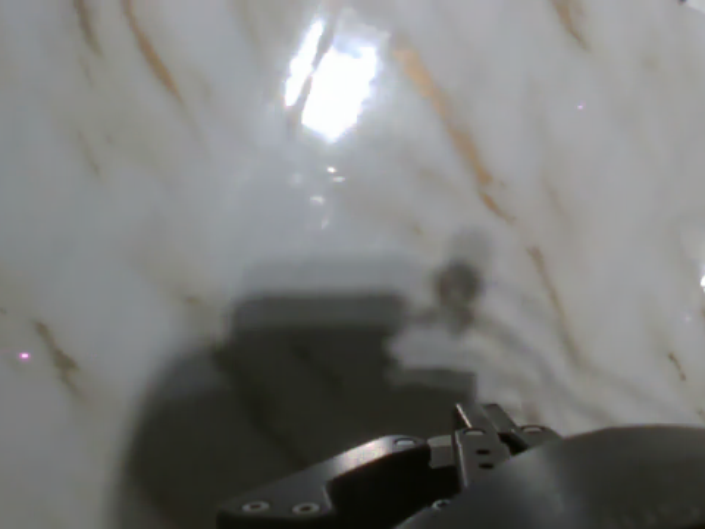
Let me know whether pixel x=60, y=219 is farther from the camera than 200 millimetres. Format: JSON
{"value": true}

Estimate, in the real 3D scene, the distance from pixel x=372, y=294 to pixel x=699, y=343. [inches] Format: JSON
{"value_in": 8.5}

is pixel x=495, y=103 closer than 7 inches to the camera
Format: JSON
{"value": false}

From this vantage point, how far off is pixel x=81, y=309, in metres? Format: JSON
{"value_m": 0.394}

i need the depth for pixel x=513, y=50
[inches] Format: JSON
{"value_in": 15.6}

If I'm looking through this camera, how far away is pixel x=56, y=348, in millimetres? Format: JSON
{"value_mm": 395}

